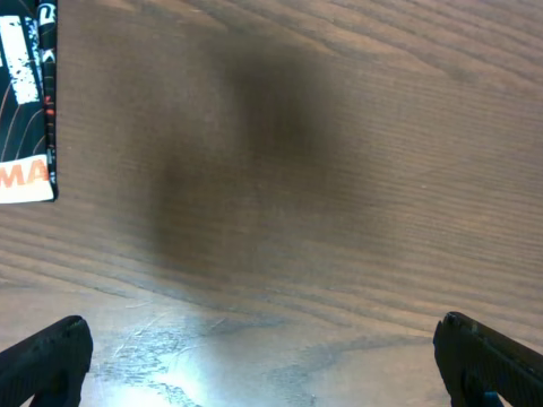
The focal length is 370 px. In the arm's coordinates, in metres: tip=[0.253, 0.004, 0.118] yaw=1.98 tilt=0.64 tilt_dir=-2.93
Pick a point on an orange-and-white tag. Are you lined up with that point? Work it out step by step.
Orange-and-white tag: pixel (16, 179)
Where the gripper would land if lowered straight down: (229, 294)
Gap right in the picture ≈ -0.122 m
Gap up in the picture ≈ 0.063 m
Picture right, in the arm's axes = (cos(yaw), sin(yaw)) = (cos(1.98), sin(1.98)) = (-0.398, 0.917)
Picture up, in the arm's axes = (-sin(yaw), cos(yaw)) = (-0.917, -0.398)
Move = gap right · picture right + gap up · picture up = -0.122 · (-0.398, 0.917) + 0.063 · (-0.917, -0.398) = (-0.009, -0.137) m
Goal = tip + move = (0.253, 0.004) + (-0.009, -0.137) = (0.244, -0.133) m
Length of the move = √((-0.009)² + (-0.137)²) = 0.137 m
Lined up (within 0.02 m)? 0.137 ≥ 0.02, so no
